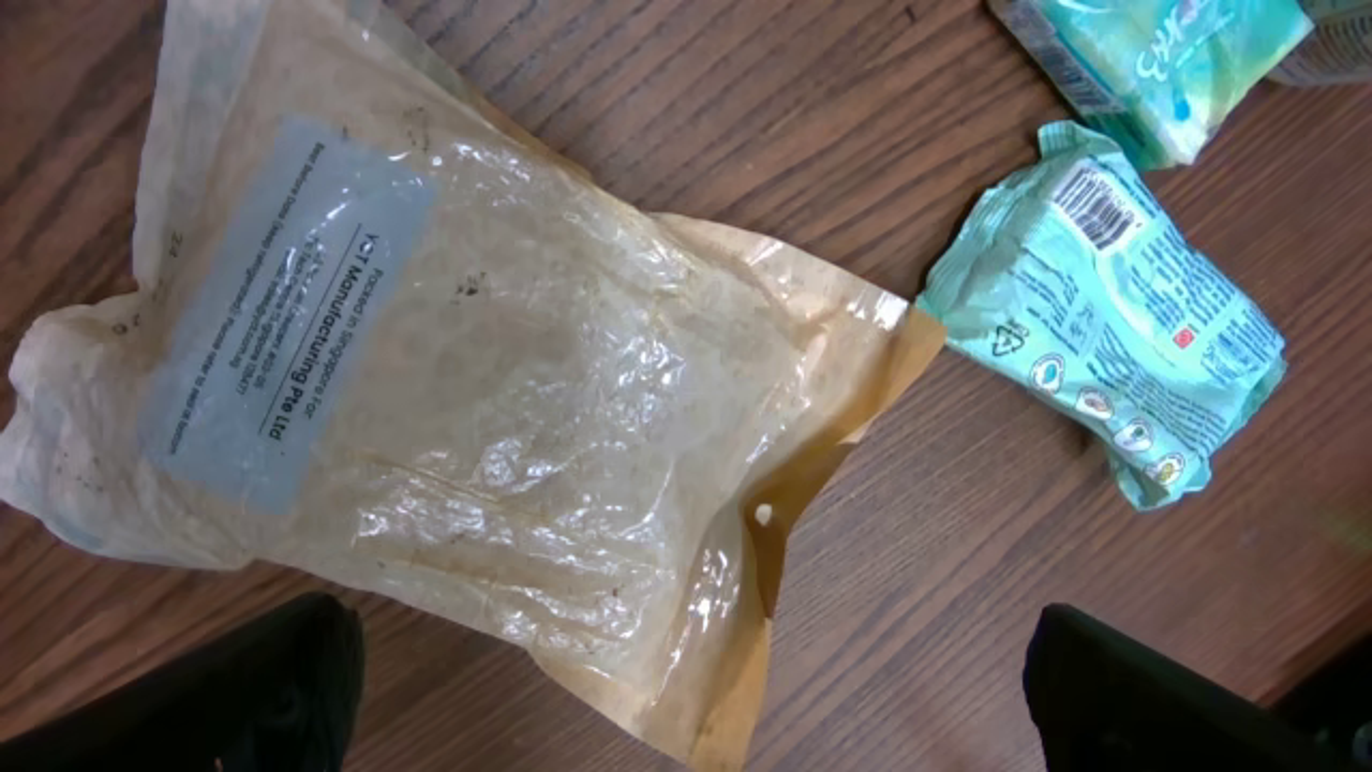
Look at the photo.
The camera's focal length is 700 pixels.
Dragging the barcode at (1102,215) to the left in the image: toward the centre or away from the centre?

Toward the centre.

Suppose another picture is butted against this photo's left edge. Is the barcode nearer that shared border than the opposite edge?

No.

